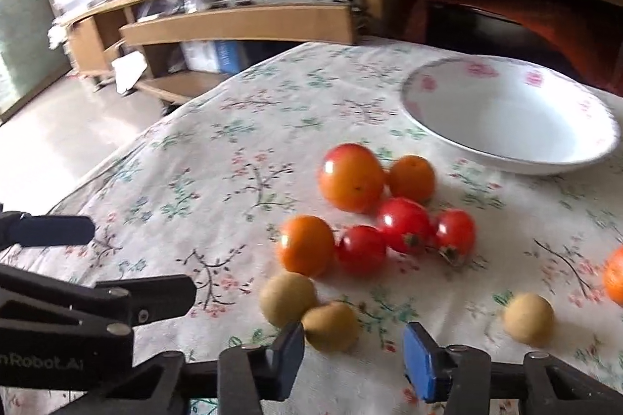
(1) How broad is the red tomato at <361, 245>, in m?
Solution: 0.027 metres
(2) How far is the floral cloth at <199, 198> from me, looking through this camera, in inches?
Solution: 10.4 inches
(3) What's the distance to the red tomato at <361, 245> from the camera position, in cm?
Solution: 19.7 centimetres
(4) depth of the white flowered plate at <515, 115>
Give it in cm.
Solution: 29.4 centimetres
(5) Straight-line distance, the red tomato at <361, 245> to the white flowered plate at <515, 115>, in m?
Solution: 0.207 metres
